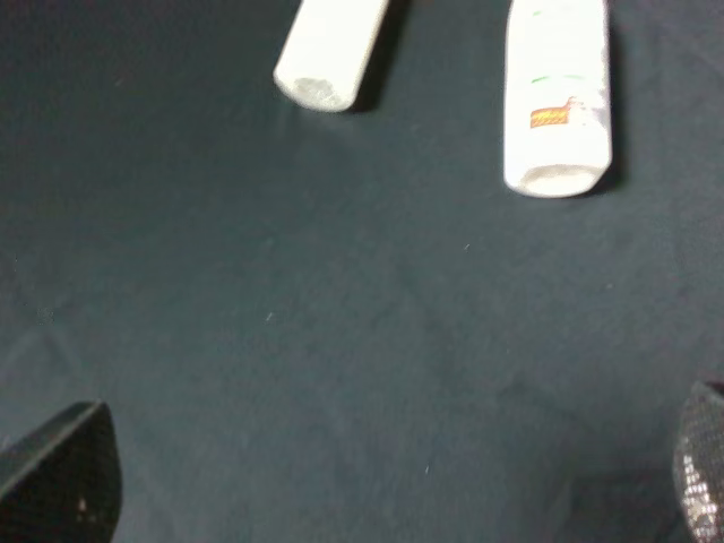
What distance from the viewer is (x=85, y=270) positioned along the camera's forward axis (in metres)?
0.410

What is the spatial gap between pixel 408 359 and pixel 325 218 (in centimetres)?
9.8

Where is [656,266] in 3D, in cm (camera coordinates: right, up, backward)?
(16.2, 0.1, -38.2)

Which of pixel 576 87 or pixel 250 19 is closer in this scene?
pixel 576 87

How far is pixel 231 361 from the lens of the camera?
1.263 feet

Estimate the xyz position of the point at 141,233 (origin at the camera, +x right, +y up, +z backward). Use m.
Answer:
(-0.132, 0.021, -0.415)

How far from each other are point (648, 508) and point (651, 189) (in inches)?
6.86

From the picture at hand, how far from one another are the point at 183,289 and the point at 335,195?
0.105m

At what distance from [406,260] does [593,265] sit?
0.104m

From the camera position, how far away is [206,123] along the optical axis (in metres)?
0.436

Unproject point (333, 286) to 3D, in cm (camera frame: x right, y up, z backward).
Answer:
(-1.7, -1.0, -39.5)

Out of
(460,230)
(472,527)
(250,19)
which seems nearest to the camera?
(472,527)

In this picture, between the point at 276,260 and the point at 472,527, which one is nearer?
the point at 472,527

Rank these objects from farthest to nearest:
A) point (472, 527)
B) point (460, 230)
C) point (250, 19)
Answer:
point (250, 19), point (460, 230), point (472, 527)

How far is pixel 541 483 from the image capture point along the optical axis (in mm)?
351

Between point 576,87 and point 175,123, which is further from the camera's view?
point 175,123

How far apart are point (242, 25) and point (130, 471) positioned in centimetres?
28.7

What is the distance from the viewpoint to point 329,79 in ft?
1.299

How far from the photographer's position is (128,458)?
37.2 centimetres

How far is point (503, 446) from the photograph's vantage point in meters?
0.358

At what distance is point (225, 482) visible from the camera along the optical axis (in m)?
0.364

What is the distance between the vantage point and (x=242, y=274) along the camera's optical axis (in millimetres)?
402

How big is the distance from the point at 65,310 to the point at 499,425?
254 millimetres
